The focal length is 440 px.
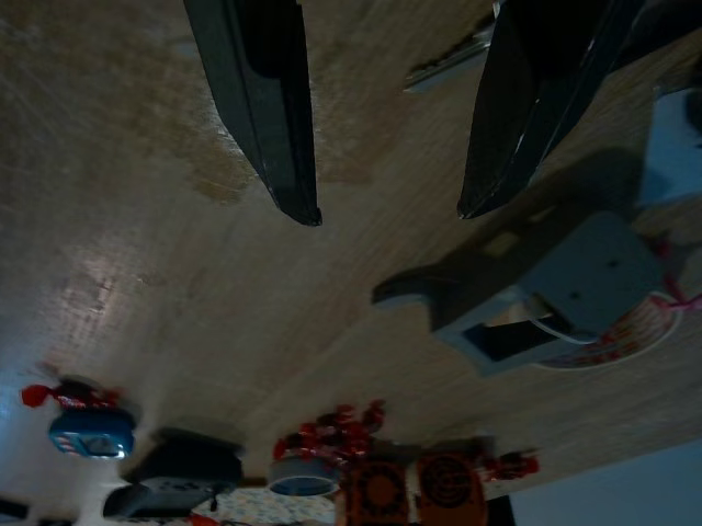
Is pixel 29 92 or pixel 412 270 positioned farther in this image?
pixel 412 270

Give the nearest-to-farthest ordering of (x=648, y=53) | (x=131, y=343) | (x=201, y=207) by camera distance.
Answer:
(x=648, y=53)
(x=201, y=207)
(x=131, y=343)

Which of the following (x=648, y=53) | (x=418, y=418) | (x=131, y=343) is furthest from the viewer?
(x=418, y=418)

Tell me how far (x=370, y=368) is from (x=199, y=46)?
0.302 m

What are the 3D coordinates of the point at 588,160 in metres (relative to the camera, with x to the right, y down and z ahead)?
(0.107, -0.050, 0.196)

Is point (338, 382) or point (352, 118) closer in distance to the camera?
point (352, 118)

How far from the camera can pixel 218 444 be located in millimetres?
483

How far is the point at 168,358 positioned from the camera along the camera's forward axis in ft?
1.079

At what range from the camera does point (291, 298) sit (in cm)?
27.0

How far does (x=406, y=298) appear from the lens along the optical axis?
248mm

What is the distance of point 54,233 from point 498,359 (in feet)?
0.799

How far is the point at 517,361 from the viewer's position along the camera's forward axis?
0.765 ft

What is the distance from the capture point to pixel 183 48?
156mm

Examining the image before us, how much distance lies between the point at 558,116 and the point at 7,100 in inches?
7.91

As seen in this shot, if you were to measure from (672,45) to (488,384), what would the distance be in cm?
28.3

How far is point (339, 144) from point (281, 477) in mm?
399

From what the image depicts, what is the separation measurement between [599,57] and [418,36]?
10.8 cm

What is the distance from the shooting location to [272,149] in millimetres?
73

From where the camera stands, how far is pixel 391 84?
0.550 ft

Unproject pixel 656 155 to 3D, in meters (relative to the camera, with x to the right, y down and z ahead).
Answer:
(0.136, -0.051, 0.192)

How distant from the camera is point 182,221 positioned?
218 mm

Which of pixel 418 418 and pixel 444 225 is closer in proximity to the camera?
pixel 444 225

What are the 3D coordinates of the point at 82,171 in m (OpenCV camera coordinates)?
(-0.122, -0.045, 0.195)
